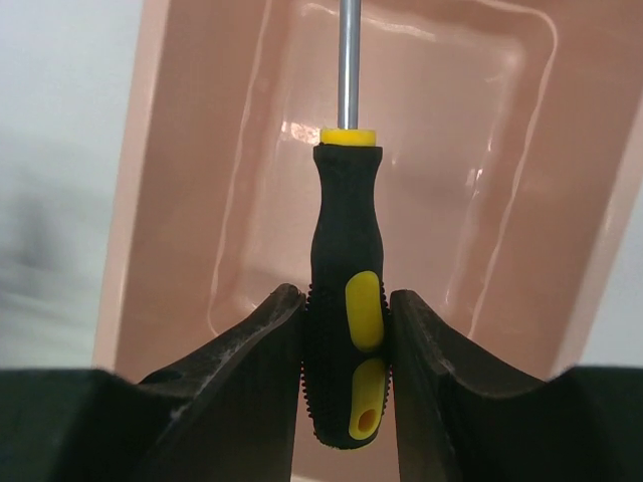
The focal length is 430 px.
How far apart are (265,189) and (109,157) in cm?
12.3

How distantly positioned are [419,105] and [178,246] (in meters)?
0.19

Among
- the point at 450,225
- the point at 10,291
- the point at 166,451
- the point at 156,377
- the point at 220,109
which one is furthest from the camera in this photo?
the point at 10,291

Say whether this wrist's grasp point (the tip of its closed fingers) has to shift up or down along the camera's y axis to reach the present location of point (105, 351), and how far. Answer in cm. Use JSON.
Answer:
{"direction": "down", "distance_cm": 3.0}

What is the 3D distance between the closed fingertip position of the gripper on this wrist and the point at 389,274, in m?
0.18

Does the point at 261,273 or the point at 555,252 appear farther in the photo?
the point at 261,273

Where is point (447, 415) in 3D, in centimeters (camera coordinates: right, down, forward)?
(1.8, 2.5, 6.0)

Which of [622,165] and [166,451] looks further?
[622,165]

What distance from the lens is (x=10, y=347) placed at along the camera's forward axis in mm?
373

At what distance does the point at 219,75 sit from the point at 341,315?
158 millimetres

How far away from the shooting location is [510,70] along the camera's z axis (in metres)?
0.29

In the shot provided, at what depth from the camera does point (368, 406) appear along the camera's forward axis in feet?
0.43

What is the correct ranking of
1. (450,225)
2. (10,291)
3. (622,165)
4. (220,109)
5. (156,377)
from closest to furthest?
(156,377)
(622,165)
(220,109)
(450,225)
(10,291)

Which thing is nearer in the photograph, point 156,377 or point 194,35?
point 156,377

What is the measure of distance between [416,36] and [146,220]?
21.8 cm

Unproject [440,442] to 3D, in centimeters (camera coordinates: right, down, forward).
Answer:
(1.8, 3.0, 6.4)

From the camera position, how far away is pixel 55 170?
34.3 centimetres

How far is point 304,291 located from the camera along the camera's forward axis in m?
0.33

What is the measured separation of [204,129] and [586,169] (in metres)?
0.19

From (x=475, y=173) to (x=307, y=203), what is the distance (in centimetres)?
12.3

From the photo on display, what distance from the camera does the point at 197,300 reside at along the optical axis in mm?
279

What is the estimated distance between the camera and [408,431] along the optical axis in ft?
0.33

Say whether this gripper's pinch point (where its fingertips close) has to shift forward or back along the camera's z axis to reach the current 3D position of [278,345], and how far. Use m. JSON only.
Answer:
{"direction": "back", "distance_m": 0.049}

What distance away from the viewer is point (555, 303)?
0.679 ft

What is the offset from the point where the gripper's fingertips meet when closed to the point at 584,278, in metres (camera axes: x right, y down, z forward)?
(0.111, 0.000, 0.039)

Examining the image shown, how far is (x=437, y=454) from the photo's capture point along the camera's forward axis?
6.6 cm

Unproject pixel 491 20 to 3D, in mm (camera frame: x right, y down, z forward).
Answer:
(113, -146, 276)
